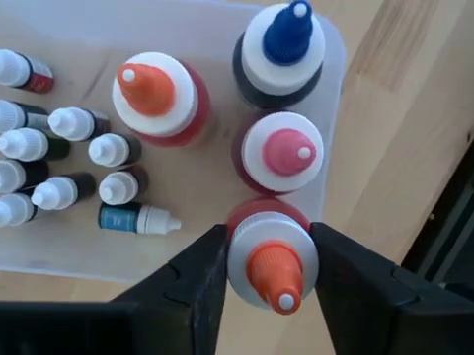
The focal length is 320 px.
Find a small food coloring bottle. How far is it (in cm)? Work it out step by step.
Location: (11, 68)
Endpoints: (6, 85), (16, 54)
Size in pixels = √((16 − 6)² + (85 − 54)²) = 33 px
True size ≈ 1.7 cm
Distance from the camera = focal length × true size / size in pixels = 320 × 1.7 / 33 = 16.5 cm
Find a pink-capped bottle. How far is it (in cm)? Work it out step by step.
Location: (278, 152)
Endpoints: (262, 119), (297, 190)
Size in pixels = √((297 − 262)² + (190 − 119)²) = 79 px
True size ≈ 2.6 cm
Distance from the camera = focal length × true size / size in pixels = 320 × 2.6 / 79 = 10.5 cm
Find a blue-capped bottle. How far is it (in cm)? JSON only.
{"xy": [280, 45], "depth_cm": 9.5}
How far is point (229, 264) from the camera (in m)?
0.094
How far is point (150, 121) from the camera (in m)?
0.109
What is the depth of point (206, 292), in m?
0.069
